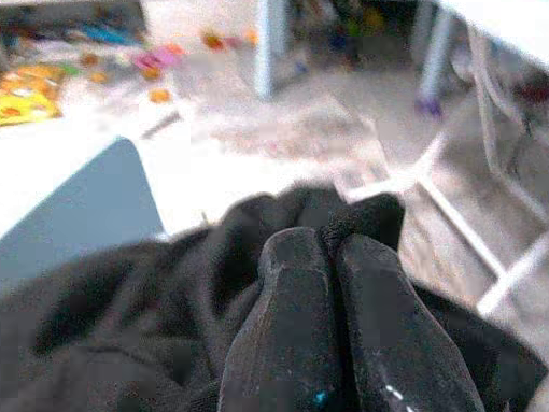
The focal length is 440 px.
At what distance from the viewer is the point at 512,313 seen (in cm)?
97.3

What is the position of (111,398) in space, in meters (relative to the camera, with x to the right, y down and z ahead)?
(-0.037, 0.044, 0.098)

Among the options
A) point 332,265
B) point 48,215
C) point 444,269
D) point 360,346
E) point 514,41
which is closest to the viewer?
point 360,346

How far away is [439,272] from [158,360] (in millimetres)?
1061

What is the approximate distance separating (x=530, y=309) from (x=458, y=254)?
0.697ft

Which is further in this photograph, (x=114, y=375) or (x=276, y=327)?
(x=114, y=375)

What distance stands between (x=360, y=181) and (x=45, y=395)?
1273 millimetres

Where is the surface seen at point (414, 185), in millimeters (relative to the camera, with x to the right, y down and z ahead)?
(431, -62, 1319)

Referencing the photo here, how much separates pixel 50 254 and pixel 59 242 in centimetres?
1.3

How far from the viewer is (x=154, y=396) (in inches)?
3.87

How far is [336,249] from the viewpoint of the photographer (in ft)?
0.278

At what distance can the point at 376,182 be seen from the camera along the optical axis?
1325 mm

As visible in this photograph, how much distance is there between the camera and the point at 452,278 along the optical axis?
1.049m

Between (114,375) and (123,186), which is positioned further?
(123,186)

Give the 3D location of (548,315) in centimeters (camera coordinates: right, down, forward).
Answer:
(63.7, 25.5, 96.5)

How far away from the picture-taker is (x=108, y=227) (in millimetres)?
408

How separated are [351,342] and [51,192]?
1.121 feet

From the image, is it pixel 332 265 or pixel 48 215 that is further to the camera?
pixel 48 215

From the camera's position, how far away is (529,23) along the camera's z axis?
43.4 centimetres

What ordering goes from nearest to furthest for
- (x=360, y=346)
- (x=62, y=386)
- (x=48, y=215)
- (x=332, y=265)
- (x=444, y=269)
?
1. (x=360, y=346)
2. (x=332, y=265)
3. (x=62, y=386)
4. (x=48, y=215)
5. (x=444, y=269)

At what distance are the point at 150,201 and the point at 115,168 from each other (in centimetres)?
6.2

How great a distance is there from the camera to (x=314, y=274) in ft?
0.231

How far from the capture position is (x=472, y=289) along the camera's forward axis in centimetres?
101.9
